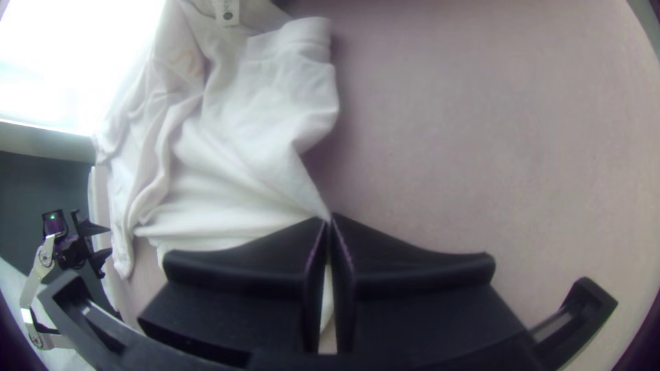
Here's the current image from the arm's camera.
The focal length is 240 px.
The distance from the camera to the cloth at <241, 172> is 12.6 centimeters.
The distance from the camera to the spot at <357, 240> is 6.4 centimeters.
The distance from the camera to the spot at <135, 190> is 18.3 centimeters.
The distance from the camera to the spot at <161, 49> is 15.6 centimeters.
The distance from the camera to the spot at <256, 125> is 12.6 centimeters.
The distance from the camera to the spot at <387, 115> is 10.8 centimeters.
